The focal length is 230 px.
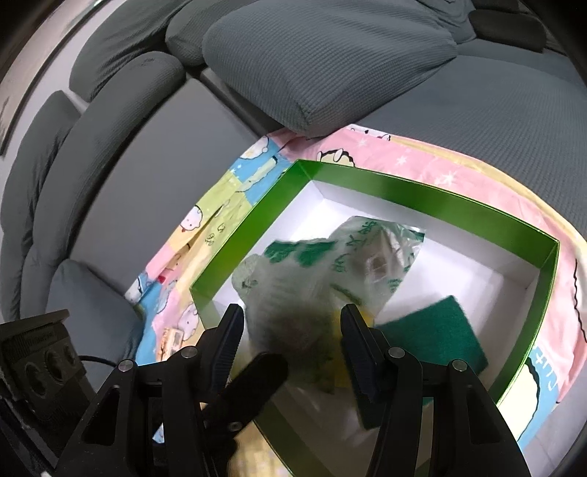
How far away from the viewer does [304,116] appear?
32.5 centimetres

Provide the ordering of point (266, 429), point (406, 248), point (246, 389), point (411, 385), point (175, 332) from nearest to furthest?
point (411, 385) < point (246, 389) < point (266, 429) < point (406, 248) < point (175, 332)

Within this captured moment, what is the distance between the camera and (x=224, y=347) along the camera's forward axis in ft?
0.280

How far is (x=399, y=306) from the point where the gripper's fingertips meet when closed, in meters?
0.100

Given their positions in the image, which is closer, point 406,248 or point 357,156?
point 406,248

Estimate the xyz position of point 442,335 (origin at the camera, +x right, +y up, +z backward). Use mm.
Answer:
(93, -52, -111)

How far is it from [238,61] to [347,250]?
382 mm

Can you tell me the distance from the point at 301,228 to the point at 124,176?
49.7cm

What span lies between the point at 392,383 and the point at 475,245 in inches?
5.45

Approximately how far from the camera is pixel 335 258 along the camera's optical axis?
0.148 metres

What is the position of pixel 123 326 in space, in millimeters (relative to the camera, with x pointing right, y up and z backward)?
(-429, -193, -438)

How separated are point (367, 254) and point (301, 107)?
28.4 centimetres

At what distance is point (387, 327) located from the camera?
0.417 feet

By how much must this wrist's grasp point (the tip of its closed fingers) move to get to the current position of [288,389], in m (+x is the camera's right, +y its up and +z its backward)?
(-0.004, -0.092, -0.054)

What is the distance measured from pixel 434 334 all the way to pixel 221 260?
0.719ft

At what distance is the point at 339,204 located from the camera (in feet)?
0.900

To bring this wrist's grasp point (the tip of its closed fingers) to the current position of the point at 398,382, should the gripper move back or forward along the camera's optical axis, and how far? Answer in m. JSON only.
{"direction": "back", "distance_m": 0.069}

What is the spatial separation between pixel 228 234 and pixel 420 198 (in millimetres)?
343

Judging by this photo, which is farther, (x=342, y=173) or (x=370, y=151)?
(x=370, y=151)

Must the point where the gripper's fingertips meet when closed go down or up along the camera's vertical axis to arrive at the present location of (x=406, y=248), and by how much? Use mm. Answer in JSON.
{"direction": "up", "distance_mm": 39}

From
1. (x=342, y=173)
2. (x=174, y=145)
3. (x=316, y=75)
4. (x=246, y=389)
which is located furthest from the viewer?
(x=174, y=145)

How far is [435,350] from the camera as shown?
10.7 cm

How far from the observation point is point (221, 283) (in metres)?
0.259

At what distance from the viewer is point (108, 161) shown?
406 mm

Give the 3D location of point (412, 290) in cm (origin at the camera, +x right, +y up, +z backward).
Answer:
(10.3, -3.3, -17.2)

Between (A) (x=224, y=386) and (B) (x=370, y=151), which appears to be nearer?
(A) (x=224, y=386)

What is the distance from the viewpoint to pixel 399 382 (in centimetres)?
6.0
